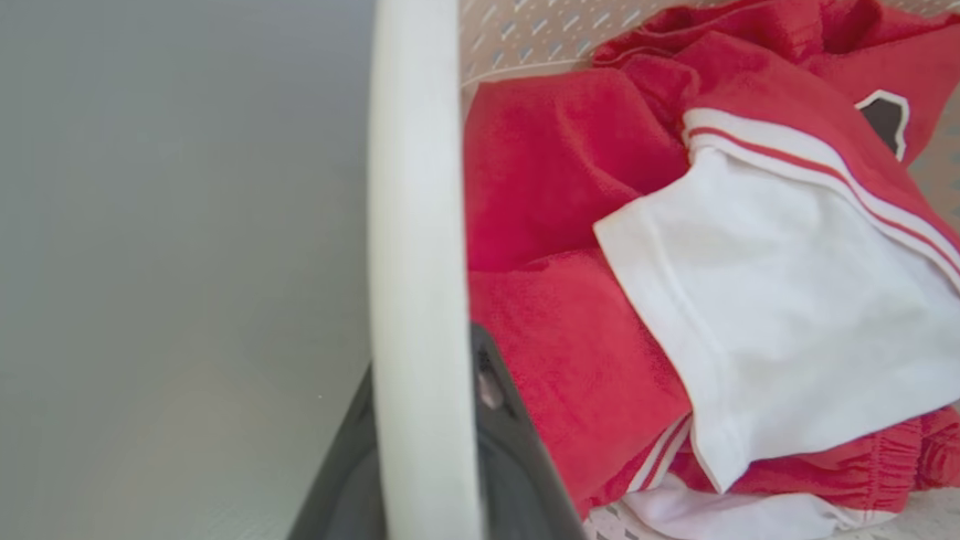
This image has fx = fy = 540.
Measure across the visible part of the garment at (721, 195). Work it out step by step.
Real size ≈ 15.8 cm
Opposite edges: (706, 10), (746, 489)
Size in pixels = √((746 - 706)² + (489 - 10)²) = 481 px
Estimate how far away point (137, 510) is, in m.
0.212
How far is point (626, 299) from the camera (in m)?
0.151
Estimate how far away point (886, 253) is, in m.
0.155
